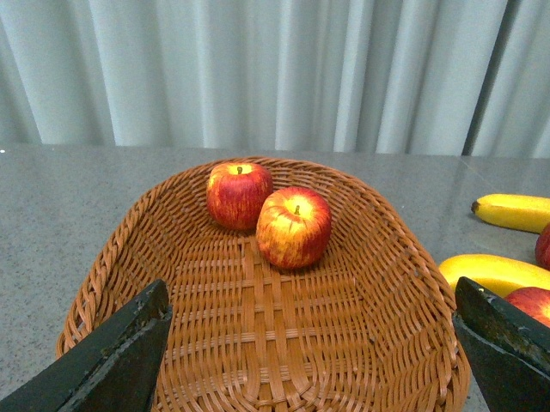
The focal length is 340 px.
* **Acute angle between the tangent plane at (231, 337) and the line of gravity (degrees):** 89 deg
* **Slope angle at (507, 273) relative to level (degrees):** 16 deg
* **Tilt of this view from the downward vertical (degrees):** 62 deg
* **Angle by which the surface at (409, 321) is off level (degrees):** 60 deg
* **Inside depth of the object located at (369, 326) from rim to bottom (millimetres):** 54 millimeters
